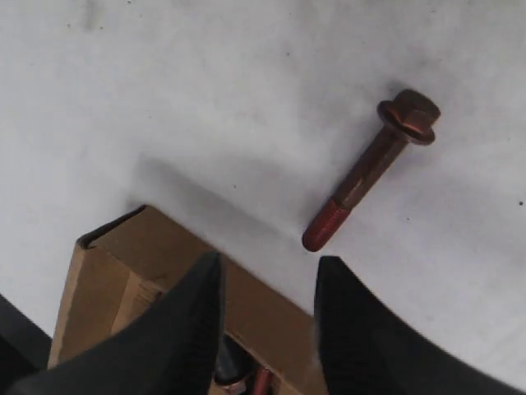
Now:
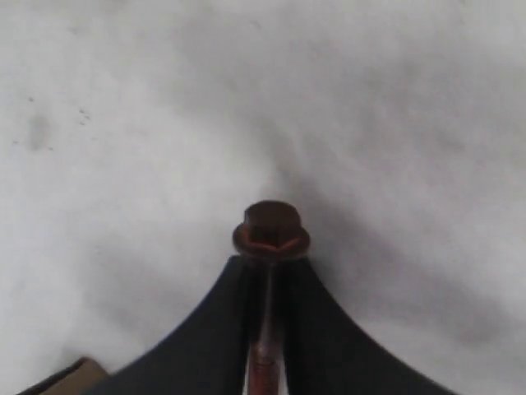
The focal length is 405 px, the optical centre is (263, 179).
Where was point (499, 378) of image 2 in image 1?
[456, 108]
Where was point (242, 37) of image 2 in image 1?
out of view
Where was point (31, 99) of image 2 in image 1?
out of view
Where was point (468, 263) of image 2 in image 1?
[422, 19]
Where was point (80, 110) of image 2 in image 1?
out of view
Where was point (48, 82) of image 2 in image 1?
out of view
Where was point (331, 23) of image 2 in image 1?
out of view
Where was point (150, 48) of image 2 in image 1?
out of view
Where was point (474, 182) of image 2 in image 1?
out of view
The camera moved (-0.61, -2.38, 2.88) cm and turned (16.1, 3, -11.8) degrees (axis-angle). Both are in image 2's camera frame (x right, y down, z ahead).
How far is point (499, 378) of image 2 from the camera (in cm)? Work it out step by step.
Match in image 1: (456, 108)
Lens distortion: small
With the camera's turn undone = (456, 108) rotated by (-16.1, -3, 11.8) degrees = (430, 260)
Disparity in y = 260 - 378 = -118 px
Pixels from centre = 260 - 179 = 81 px
Depth = (focal length · move down - pixels from centre · move ahead) / disparity = (405 · (-2.38) - 81 · 2.88) / (-118) = (-963.9 - 233.28) / (-118) = -1197.18 / (-118) = 10.1 cm
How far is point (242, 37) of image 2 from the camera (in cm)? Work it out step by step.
Match in image 1: out of view, so can't triangulate
Depth by eye ≈ 12.7 cm
